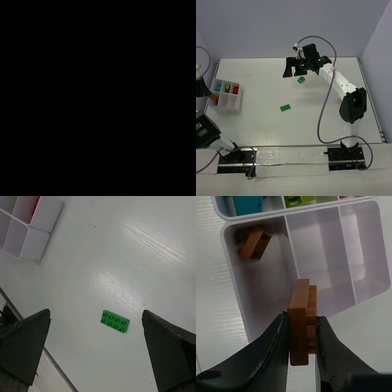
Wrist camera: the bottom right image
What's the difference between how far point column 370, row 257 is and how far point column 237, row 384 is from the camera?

Roughly 26.3 centimeters.

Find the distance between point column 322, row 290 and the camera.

Roughly 34.7 centimeters.

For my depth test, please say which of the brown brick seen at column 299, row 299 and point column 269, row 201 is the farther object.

Point column 269, row 201.

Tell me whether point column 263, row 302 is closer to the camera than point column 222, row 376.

Nope.

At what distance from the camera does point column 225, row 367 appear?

Roughly 8.3 centimeters.

